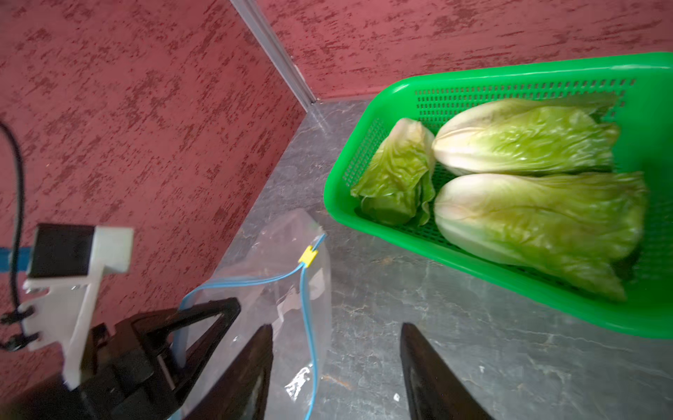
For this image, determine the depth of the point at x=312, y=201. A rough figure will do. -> Close to 52 cm.
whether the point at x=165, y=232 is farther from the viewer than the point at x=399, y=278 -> yes
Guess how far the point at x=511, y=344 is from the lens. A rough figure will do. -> I'd say 26 cm.
